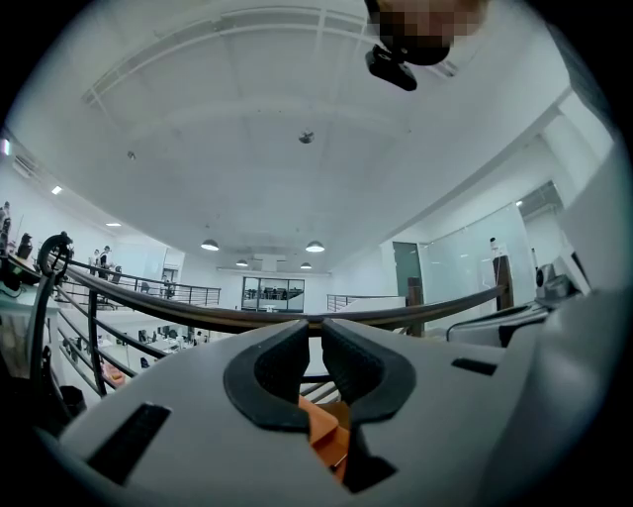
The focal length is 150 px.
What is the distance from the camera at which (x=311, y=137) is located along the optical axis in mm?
1514

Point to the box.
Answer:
[325, 441]

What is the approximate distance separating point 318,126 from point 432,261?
3.995 meters

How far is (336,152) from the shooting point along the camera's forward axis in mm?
2286

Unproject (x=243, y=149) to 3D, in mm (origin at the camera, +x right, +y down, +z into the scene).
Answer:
(-1253, -1769, 2127)

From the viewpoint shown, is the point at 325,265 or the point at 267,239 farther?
the point at 325,265

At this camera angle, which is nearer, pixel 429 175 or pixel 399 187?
pixel 429 175

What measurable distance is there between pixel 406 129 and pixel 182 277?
692.3 centimetres

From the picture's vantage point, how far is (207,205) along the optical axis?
10.806ft

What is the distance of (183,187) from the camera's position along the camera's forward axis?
8.594 ft

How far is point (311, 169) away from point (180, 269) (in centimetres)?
514.2

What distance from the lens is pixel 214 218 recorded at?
149.91 inches

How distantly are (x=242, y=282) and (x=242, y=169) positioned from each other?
4.849m

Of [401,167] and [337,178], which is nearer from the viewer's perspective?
[401,167]

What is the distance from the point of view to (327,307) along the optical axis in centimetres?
659.0

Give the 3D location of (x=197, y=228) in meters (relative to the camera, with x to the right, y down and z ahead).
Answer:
(-3.831, -0.749, 4.026)

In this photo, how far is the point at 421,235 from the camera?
11.836 ft

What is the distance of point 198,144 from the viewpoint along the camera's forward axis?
183.9cm
